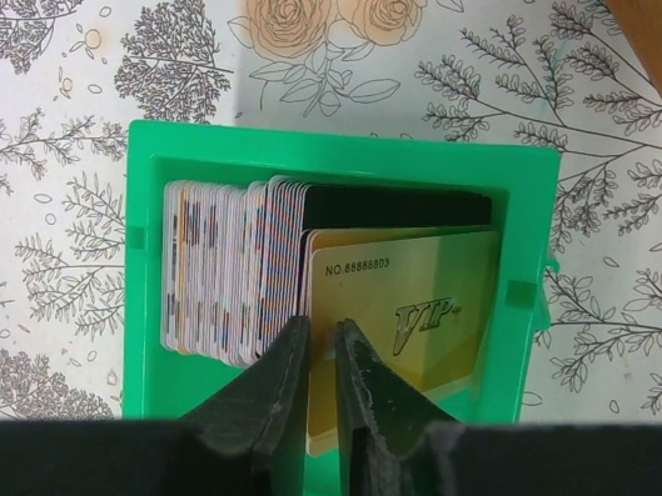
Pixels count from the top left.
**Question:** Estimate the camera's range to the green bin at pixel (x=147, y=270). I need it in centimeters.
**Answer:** 16.4

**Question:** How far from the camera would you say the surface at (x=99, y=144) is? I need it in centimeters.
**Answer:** 25.8

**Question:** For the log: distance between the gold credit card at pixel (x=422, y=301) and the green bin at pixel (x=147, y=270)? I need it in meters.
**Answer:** 0.084

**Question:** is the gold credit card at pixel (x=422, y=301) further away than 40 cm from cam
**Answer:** No.

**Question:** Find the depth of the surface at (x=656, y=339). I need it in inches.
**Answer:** 7.6

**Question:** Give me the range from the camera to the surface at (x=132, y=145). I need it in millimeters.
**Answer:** 160

